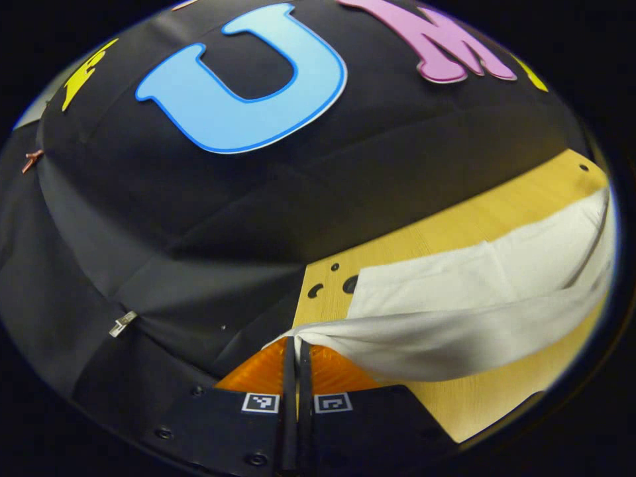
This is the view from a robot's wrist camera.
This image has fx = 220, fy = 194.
The distance from the camera to the table at (444,228) exceeds that to the surface at (415,136) by 14 cm.
As the crow flies, the table at (444,228) to the surface at (210,128) is 52 cm.
Of the surface at (171,181) and the surface at (152,262), the one farther from the camera is the surface at (152,262).
Along the camera's viewing axis, the surface at (210,128) is 26 cm out.
The z-distance from the camera to the surface at (291,373) is 8 cm.
The distance of the surface at (291,373) from the surface at (415,136) is about 38 cm.
Between the surface at (204,250) and the surface at (285,364), the one that lies farther from the camera is the surface at (204,250).
